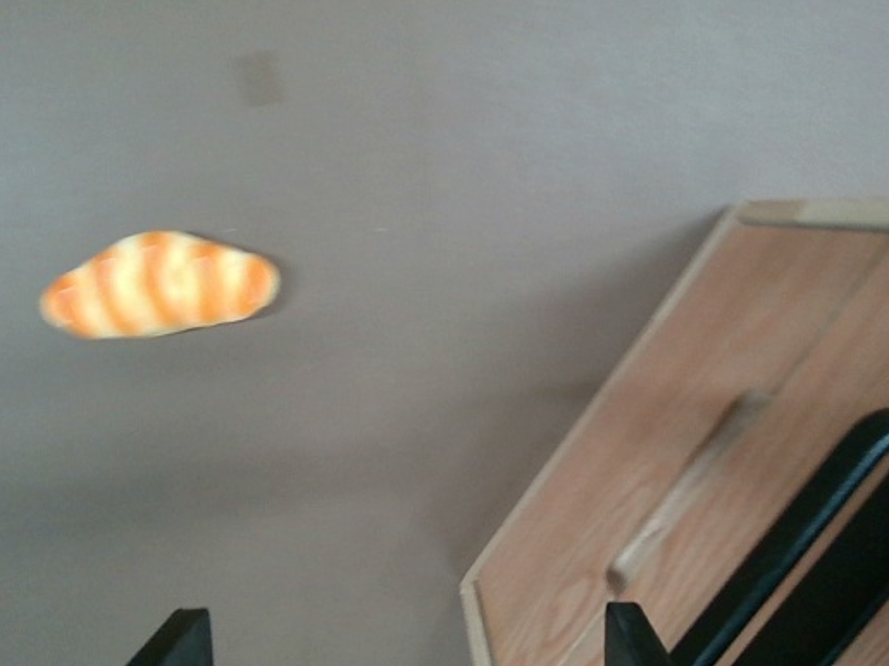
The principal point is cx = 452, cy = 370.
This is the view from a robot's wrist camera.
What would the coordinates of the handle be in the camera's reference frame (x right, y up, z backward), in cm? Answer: (13.9, -5.0, -22.5)
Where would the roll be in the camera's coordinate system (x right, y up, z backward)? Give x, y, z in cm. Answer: (-17.3, 5.1, -39.3)
